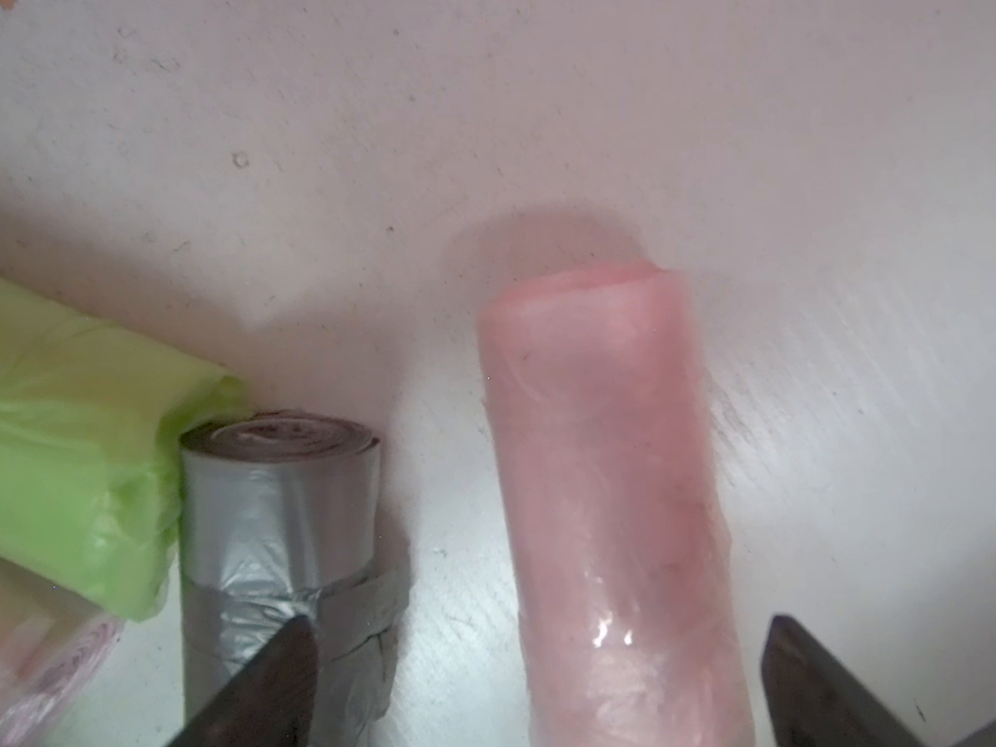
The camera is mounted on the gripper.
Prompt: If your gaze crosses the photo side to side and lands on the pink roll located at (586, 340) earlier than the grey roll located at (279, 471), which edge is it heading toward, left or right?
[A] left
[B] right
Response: [A]

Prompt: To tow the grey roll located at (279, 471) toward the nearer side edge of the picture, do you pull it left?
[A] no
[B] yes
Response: [B]

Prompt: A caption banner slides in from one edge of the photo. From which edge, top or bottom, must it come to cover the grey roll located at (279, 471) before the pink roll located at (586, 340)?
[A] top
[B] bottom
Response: [B]

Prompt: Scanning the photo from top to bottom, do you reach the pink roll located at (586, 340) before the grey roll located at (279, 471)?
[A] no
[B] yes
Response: [B]

